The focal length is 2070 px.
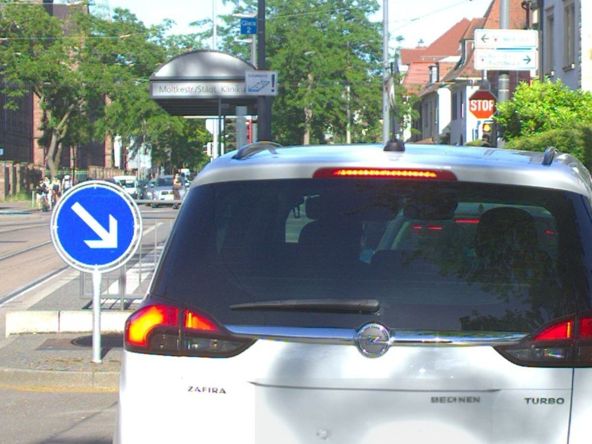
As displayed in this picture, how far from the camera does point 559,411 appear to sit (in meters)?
6.23

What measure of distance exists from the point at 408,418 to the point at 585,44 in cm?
6465

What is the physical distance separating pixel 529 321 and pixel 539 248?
9.7 inches

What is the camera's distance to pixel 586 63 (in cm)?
6875

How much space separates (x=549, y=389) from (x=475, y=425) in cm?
25

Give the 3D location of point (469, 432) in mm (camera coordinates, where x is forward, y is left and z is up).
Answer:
(6300, -528, -636)

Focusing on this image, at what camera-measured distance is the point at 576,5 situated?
7116cm

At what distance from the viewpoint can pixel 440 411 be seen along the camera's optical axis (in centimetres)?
629

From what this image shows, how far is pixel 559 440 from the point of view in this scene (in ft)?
20.5

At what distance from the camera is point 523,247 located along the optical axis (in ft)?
20.7

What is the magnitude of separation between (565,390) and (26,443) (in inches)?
239

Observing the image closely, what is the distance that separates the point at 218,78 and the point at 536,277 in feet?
83.5

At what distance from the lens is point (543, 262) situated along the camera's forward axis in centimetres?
626

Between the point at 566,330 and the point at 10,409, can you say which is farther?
the point at 10,409

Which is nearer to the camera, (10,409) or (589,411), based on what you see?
(589,411)

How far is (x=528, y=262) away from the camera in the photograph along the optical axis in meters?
6.26

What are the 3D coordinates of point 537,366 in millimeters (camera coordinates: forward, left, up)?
(6223, -727, -434)

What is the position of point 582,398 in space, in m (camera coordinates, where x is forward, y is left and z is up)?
(6.22, -0.86, -0.53)

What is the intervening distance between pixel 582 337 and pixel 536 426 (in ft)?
0.99

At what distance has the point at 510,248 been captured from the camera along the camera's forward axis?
640 cm
